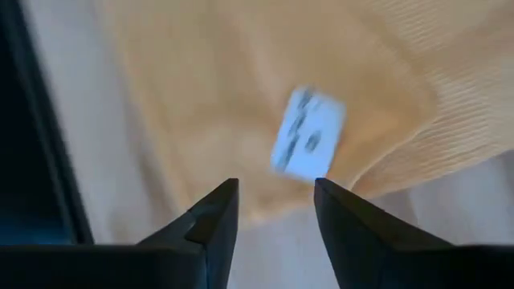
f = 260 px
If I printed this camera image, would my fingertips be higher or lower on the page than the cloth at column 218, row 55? In the camera image, the fingertips appear lower than the cloth at column 218, row 55.
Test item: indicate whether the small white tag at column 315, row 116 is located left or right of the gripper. I'd say right.
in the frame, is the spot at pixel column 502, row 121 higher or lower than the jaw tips The spot at pixel column 502, row 121 is higher in the frame.
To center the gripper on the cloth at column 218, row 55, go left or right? I'd say left.
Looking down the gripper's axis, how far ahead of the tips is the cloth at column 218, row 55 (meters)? Roughly 0.092 meters.
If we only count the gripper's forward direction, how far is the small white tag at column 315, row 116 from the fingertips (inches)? 2.8 inches along the approach axis.
